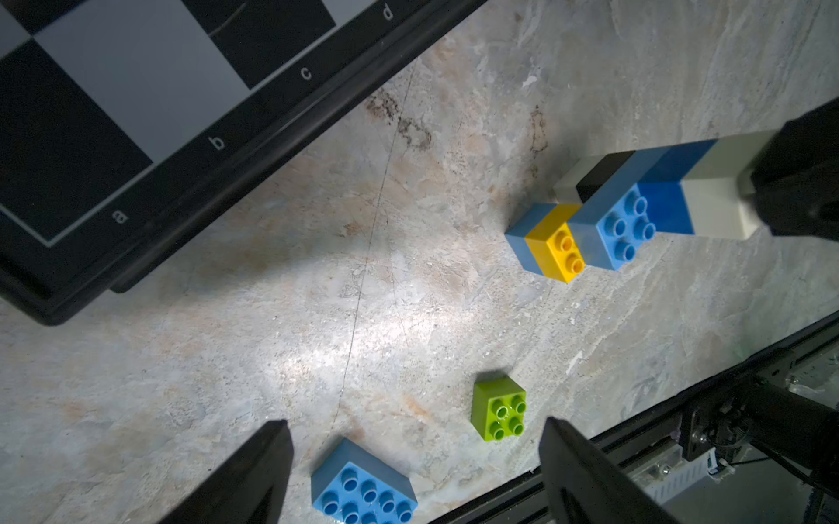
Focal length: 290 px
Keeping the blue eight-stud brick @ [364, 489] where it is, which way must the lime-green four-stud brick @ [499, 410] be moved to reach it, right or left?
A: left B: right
A
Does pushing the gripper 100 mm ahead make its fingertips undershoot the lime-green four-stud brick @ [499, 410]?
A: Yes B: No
B
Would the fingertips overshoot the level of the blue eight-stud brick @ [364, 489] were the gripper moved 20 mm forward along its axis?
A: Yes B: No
B
